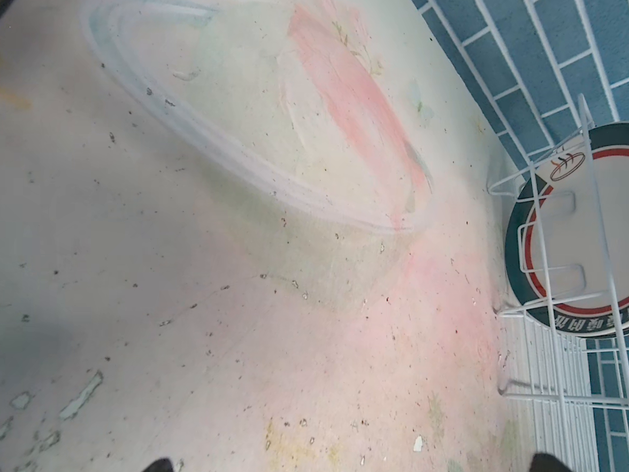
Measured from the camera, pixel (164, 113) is 0.176m away.
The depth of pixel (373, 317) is 0.240m.
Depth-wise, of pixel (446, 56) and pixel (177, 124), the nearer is pixel (177, 124).
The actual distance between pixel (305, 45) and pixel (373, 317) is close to 0.179m.
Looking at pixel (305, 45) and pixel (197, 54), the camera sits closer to pixel (197, 54).
